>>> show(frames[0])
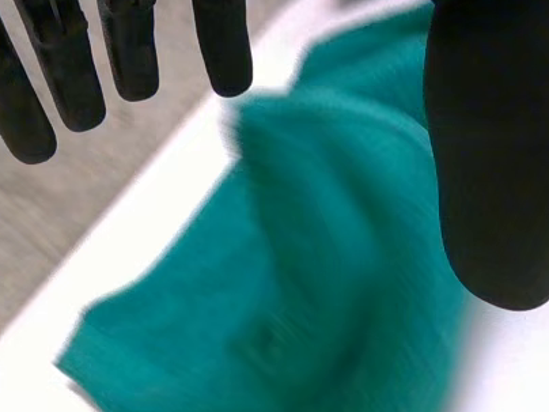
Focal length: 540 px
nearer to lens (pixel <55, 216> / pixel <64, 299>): pixel <64, 299>
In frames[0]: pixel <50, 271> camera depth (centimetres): 65.0
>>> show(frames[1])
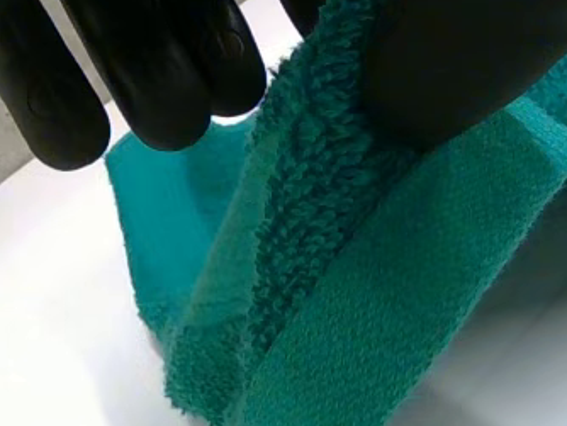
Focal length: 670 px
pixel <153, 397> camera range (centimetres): 29.5
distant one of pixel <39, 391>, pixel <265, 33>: pixel <265, 33>
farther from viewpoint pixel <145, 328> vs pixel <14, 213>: pixel <14, 213>
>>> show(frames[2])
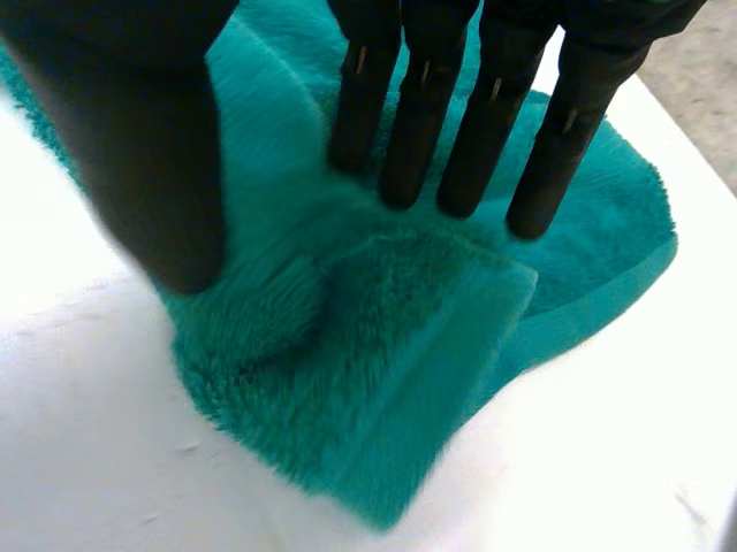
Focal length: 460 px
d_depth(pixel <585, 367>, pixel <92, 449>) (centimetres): 9.0
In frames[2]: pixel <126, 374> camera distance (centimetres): 11.2
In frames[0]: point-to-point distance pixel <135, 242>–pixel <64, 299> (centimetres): 10.2
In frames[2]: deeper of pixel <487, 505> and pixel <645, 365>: pixel <645, 365>
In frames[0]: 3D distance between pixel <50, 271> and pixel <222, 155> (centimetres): 26.2
